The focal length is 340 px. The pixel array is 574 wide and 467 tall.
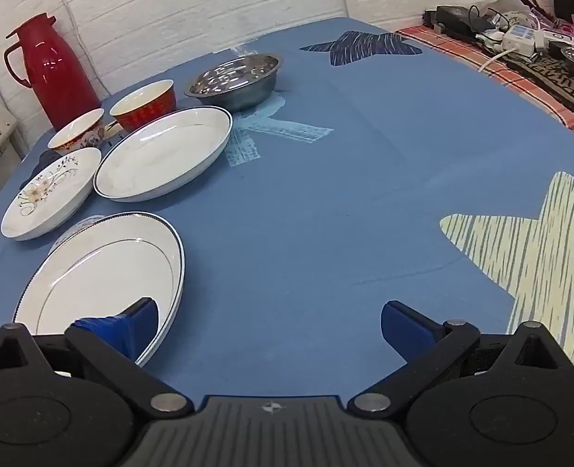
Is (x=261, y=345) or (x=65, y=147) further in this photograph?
(x=65, y=147)

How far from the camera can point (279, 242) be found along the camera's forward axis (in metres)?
0.26

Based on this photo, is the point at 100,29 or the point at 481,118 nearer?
the point at 481,118

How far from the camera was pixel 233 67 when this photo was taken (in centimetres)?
48.3

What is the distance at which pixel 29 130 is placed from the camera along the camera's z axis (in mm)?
748

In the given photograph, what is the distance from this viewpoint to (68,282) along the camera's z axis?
271 millimetres

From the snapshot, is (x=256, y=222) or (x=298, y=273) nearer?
(x=298, y=273)

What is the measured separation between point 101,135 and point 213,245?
0.36m

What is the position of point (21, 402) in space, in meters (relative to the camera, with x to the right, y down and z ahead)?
(-0.046, 0.031, 0.042)

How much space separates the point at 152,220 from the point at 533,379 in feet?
0.91

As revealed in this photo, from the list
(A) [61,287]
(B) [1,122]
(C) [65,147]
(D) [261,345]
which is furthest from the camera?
(B) [1,122]

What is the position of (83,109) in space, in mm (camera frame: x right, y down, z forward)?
(-479, -287, 677)

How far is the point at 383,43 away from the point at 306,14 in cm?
33.3

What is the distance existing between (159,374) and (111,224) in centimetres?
15.2

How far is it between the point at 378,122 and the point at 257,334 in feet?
0.83

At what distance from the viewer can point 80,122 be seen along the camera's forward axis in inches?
20.09

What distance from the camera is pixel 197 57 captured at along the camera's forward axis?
77.4cm

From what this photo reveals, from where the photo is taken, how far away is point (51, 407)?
0.04m

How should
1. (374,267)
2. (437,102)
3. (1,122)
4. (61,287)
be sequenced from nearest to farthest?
(374,267)
(61,287)
(437,102)
(1,122)

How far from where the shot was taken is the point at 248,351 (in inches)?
8.09

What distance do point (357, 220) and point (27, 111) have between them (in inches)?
37.20

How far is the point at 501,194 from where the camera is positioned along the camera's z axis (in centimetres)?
24.1

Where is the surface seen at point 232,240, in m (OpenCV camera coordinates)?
(-0.044, 0.005, 0.278)
